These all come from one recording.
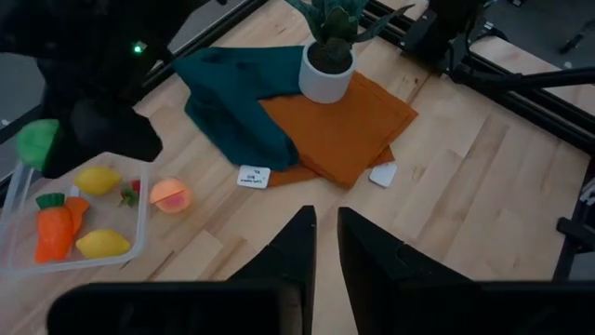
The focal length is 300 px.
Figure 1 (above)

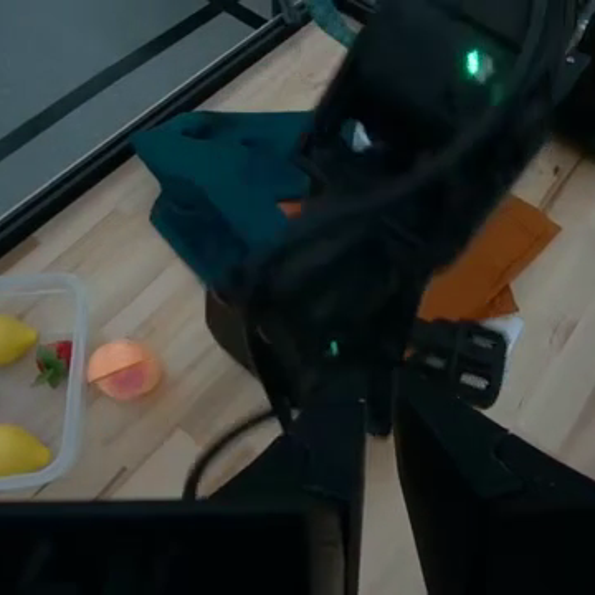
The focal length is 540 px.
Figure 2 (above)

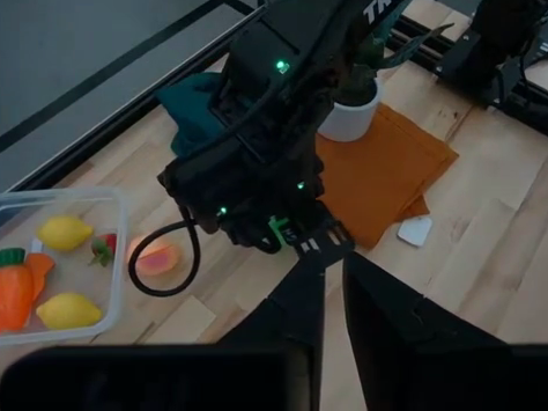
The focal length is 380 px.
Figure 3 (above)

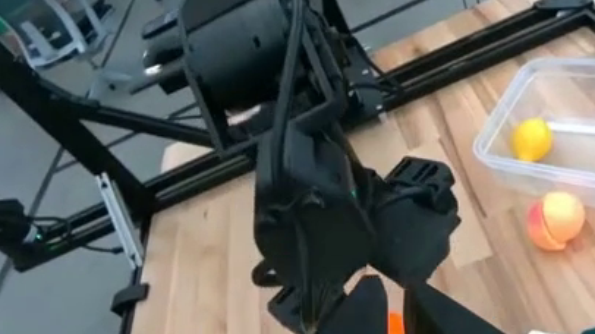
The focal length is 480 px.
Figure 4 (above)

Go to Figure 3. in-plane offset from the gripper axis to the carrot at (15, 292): left by 326 mm and down by 174 mm
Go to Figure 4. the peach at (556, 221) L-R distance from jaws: right by 193 mm
